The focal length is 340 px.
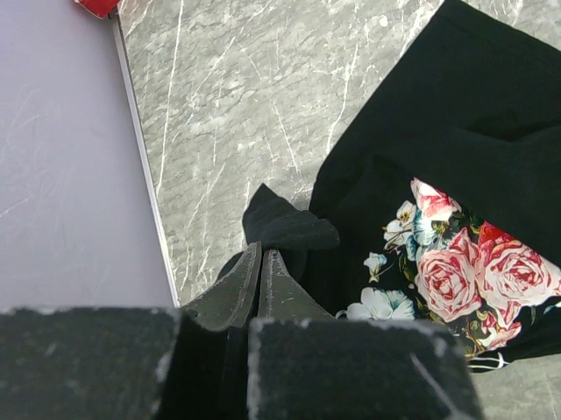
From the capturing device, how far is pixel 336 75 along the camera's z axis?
0.374 metres

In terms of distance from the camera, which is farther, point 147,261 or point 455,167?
point 147,261

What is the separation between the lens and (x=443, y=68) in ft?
1.102

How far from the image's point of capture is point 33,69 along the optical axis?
0.371m

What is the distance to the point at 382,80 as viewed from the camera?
1.167 ft

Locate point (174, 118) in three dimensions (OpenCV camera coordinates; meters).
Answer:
(-0.134, -0.121, 0.440)

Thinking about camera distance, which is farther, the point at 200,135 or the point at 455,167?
the point at 200,135

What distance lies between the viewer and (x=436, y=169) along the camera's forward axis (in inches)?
11.27

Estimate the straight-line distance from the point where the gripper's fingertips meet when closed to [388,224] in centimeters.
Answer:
19.6

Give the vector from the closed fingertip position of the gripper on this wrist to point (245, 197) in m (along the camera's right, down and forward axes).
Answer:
(-0.033, -0.035, 0.255)

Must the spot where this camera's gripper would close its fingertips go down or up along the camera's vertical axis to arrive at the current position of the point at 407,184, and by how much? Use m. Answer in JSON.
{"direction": "up", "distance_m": 0.042}

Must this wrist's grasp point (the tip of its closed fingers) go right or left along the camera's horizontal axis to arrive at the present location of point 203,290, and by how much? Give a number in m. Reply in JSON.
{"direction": "left", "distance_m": 0.086}

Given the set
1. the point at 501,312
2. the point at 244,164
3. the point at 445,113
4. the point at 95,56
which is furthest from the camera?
the point at 95,56

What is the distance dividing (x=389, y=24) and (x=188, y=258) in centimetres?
34.9

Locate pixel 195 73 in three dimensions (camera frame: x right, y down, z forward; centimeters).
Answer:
(-10.7, -17.7, 43.3)

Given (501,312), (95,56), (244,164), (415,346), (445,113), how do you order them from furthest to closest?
(95,56), (244,164), (445,113), (501,312), (415,346)

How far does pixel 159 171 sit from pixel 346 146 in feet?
0.797

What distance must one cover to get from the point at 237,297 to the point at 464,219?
26.2cm

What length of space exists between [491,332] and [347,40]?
315mm

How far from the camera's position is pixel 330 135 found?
374 mm

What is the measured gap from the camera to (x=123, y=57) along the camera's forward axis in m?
0.480

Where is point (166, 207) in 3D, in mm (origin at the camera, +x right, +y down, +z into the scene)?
(-144, -6, 440)

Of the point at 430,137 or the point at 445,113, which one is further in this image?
the point at 445,113

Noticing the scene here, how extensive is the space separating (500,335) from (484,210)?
0.334 ft

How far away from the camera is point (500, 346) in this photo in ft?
0.966

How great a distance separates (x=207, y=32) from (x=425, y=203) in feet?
1.112

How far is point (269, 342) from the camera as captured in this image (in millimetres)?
32
